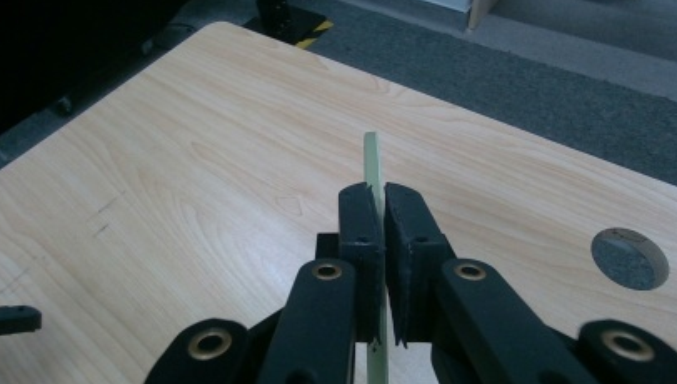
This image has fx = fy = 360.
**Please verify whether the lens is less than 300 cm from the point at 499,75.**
yes

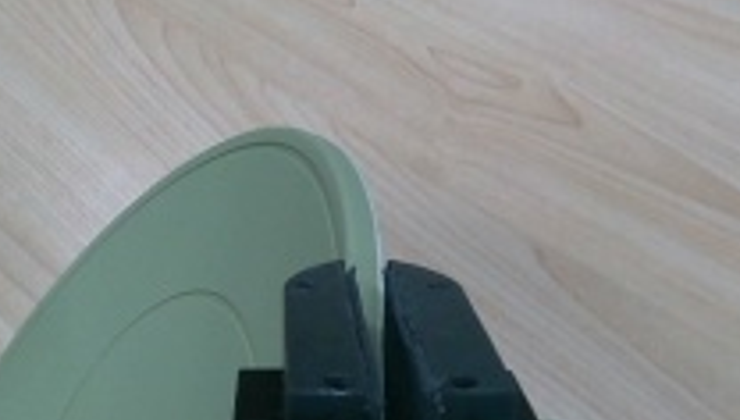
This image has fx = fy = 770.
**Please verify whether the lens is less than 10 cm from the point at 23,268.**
no

